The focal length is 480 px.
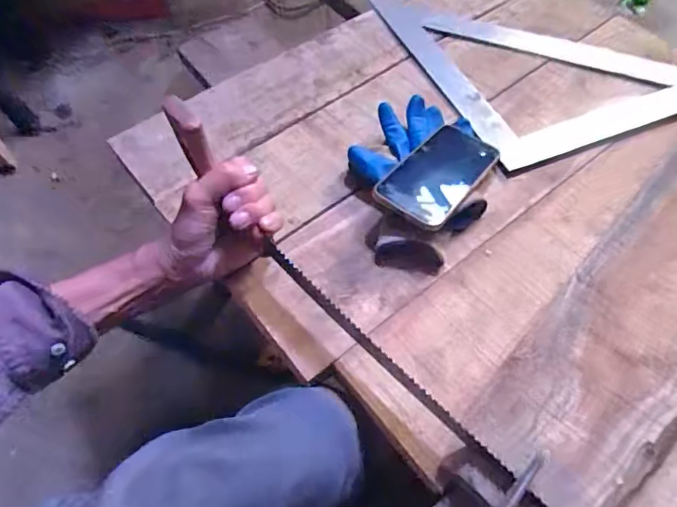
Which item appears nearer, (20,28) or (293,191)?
(293,191)

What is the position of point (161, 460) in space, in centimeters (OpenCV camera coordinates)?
(-15.0, 17.6, 41.0)

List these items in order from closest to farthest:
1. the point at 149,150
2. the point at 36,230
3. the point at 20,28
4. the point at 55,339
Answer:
1. the point at 55,339
2. the point at 149,150
3. the point at 20,28
4. the point at 36,230

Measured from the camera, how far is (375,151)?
53.3cm

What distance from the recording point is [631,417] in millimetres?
376

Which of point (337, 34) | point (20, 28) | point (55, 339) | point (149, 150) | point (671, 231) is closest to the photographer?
point (55, 339)

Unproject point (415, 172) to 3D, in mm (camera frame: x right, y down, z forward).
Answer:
(79, -83, 495)

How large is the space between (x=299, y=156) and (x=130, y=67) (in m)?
1.00

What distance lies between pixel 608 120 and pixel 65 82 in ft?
4.16

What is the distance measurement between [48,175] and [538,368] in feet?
4.15

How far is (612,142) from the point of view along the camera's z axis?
0.57 meters

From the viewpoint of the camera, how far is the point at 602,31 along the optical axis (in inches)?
27.02

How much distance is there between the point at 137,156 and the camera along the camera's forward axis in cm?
55.7

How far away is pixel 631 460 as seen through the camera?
36.1cm

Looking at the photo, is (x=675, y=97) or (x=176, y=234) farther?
(x=675, y=97)

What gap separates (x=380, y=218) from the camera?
1.693ft

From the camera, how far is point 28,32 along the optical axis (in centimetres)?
115.1

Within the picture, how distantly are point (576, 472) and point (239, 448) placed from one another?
25.8cm

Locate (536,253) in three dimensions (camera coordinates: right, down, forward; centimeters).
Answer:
(20.1, 0.0, 49.1)

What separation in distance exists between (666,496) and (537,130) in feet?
1.28

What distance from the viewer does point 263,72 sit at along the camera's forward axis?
632 millimetres

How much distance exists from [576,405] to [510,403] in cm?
5.1

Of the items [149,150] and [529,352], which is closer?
[529,352]
